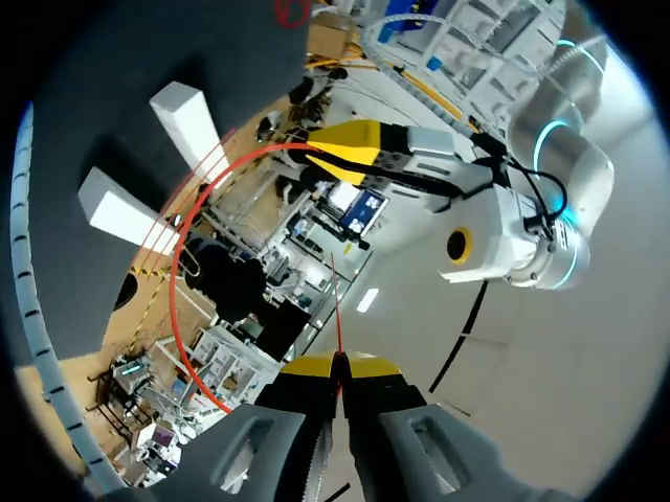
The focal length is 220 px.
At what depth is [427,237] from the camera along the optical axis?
4.133 m

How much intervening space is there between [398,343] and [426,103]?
2.891 m

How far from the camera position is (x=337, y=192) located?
259.3 cm

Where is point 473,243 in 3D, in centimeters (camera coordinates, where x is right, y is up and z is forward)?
(9.5, 0.9, 13.7)

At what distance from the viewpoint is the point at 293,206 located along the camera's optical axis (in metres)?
1.981

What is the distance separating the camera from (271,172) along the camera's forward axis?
2714 mm

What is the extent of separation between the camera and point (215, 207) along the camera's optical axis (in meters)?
1.899

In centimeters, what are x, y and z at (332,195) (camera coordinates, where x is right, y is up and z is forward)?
(-9.9, 72.3, 255.7)

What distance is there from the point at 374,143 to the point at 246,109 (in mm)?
585

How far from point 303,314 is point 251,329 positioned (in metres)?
4.179

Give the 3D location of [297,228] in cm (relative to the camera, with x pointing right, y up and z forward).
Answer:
(-41.1, 26.3, 208.5)

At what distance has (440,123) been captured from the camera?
193.9 cm

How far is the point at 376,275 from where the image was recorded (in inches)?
218.91

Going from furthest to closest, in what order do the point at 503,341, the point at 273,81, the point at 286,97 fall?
1. the point at 286,97
2. the point at 503,341
3. the point at 273,81

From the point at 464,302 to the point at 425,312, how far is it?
0.662 meters

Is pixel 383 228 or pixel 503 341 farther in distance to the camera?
pixel 383 228

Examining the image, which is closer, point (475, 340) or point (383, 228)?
point (475, 340)

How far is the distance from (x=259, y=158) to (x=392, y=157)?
96.02 inches

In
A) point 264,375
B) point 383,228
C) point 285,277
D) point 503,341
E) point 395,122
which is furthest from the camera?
point 383,228

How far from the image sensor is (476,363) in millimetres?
1352

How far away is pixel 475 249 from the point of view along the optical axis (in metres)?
0.135

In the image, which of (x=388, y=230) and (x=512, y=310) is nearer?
(x=512, y=310)

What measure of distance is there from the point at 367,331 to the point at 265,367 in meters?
2.474
